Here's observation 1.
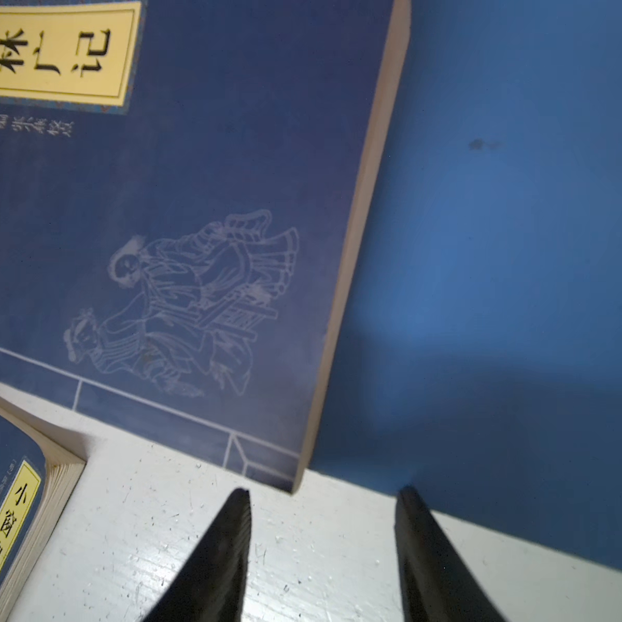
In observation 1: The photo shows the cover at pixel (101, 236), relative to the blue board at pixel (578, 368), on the left.
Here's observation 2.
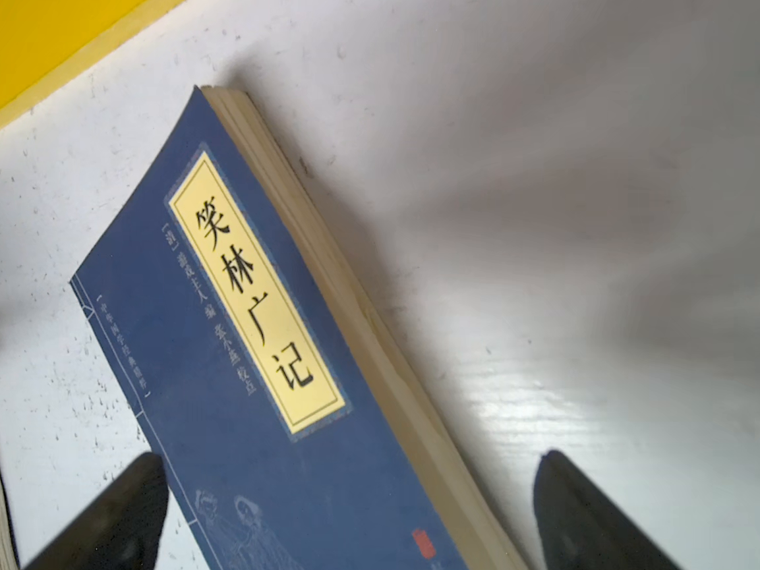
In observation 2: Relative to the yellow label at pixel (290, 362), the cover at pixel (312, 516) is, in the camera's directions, 0.007 metres right, 0.052 metres down and 0.006 metres forward.
